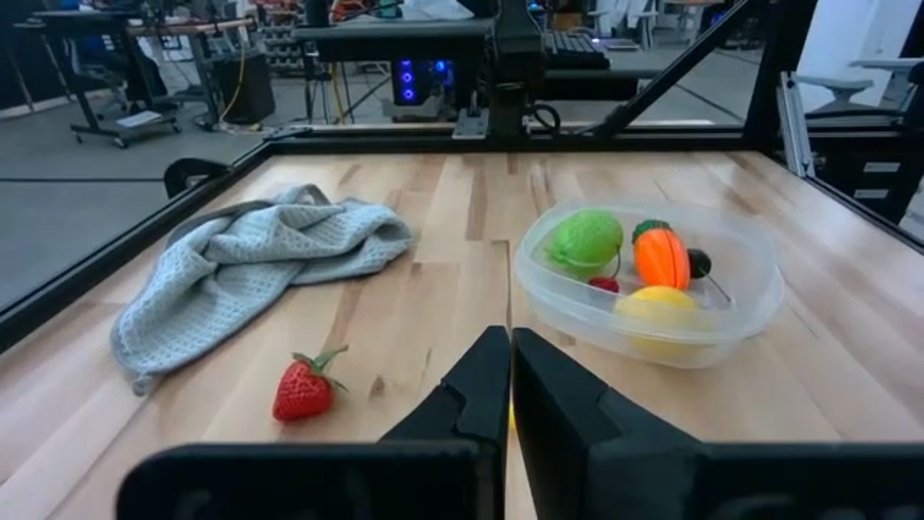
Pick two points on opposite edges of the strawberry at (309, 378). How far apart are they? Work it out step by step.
Actual size ≈ 3.5 cm
Opposite edges: (306, 355), (315, 415)
Size in pixels = sqrt((315 - 306)^2 + (415 - 355)^2) = 61 px
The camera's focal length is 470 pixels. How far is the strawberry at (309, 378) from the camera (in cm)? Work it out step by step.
Distance from the camera = focal length * actual size / size in pixels = 470 * 3.5 / 61 = 27.0 cm
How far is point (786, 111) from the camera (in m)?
0.582
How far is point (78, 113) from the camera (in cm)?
371.4
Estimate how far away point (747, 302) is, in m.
0.318
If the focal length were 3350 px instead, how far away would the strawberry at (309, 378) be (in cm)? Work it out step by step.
Distance from the camera = focal length * actual size / size in pixels = 3350 * 3.5 / 61 = 192.2 cm
